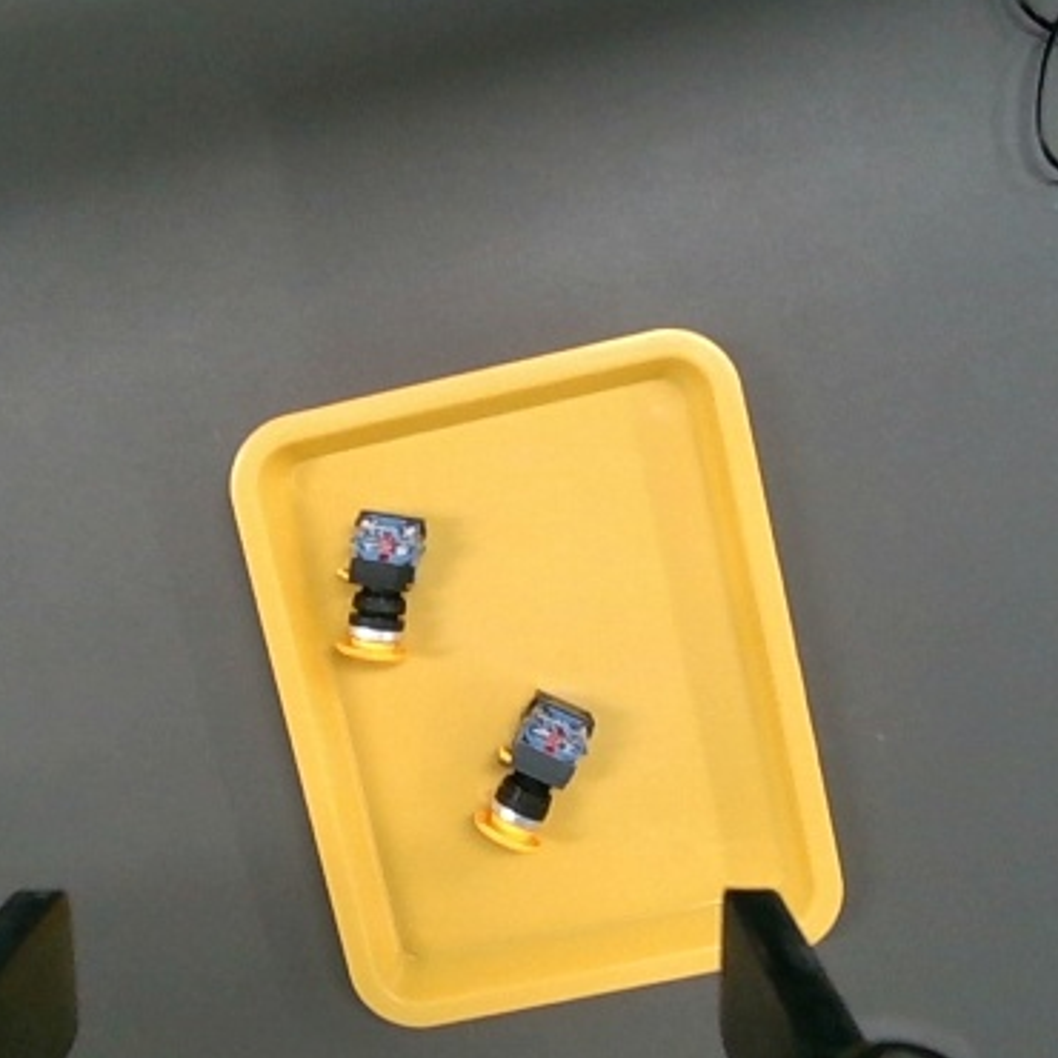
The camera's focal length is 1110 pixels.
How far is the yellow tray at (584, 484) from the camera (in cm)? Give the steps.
Real span ≈ 33.3 cm
Edge pixels: (471, 376), (611, 989)
Span in pixels = √((611 − 471)² + (989 − 376)²) = 629 px
Depth = focal length × real span / span in pixels = 1110 × 33.3 / 629 = 58.8 cm
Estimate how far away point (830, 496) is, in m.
0.588
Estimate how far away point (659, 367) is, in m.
0.570
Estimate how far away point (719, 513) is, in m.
0.587
